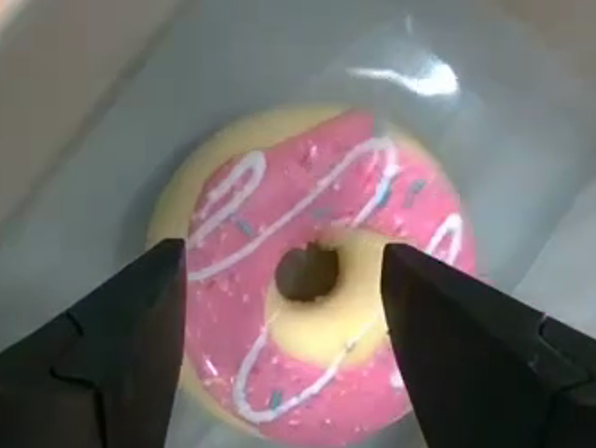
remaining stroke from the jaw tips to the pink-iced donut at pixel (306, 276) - 1 in
